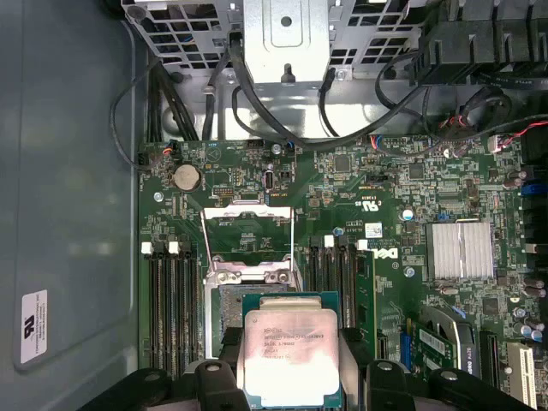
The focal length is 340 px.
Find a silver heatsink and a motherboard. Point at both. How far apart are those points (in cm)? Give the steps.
Silver heatsink: pixel (459, 246), depth ≈ 24.9 cm
Motherboard: pixel (415, 239), depth ≈ 26.2 cm
Difference across the image ≈ 2.8 cm
Depth difference = 26.2 − 24.9 = 1.3 cm
Total distance = √(difference across the image² + depth difference²) = √(2.8² + 1.3²) = 3.1 cm
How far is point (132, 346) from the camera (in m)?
0.255
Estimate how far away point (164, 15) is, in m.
0.211
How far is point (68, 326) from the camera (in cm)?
18.1
